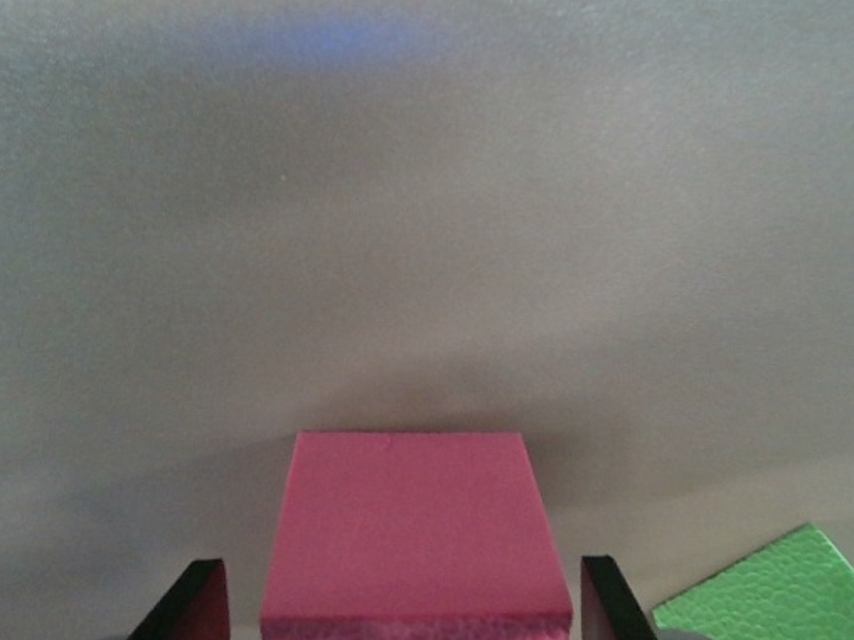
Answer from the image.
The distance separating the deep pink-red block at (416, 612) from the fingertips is 40 mm.
